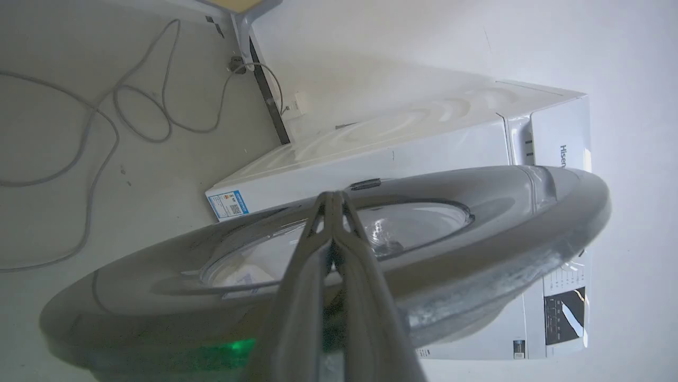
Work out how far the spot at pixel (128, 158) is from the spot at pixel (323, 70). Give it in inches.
29.0

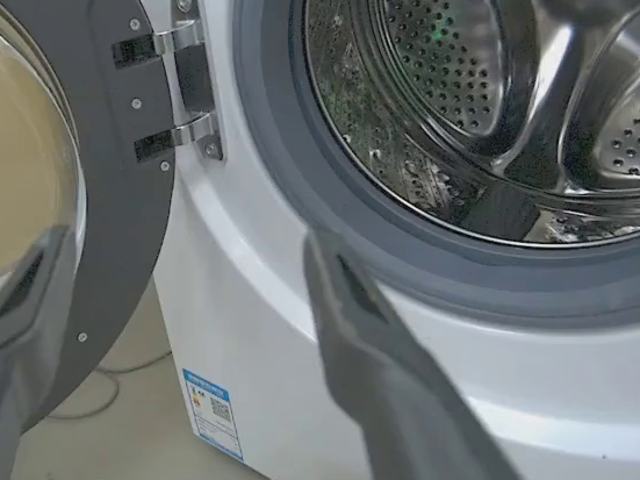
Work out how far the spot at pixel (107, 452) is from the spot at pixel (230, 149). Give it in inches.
19.4

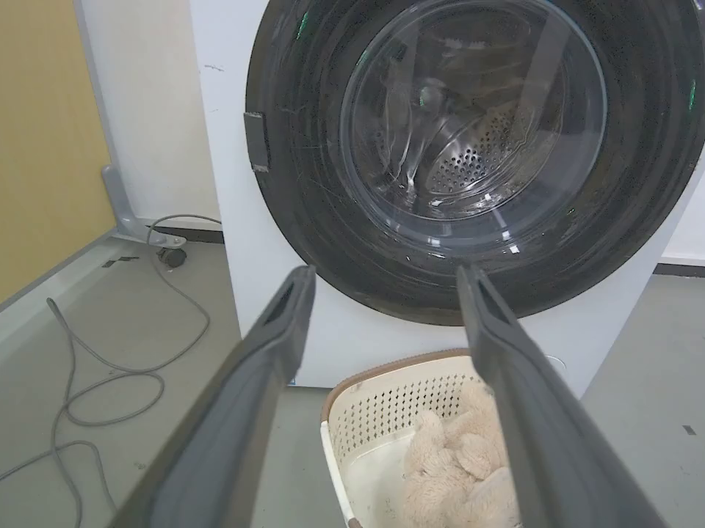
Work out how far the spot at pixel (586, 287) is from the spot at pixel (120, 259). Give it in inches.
46.3

